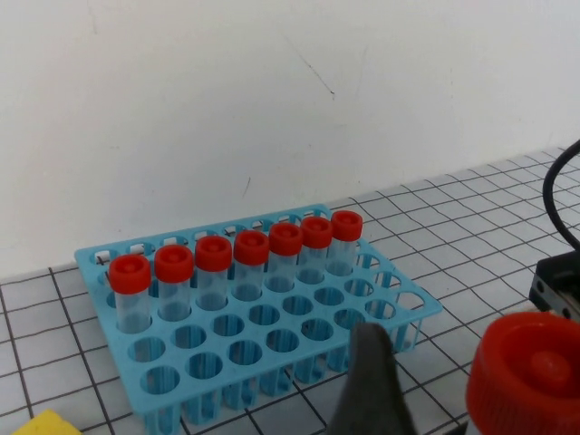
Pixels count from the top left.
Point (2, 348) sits 0.476 metres from the camera.
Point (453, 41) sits 0.723 metres from the camera.
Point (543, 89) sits 0.884 metres from the camera.
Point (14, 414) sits 0.419 metres from the camera.
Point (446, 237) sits 0.681 metres from the camera.
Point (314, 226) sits 0.473 metres from the camera.
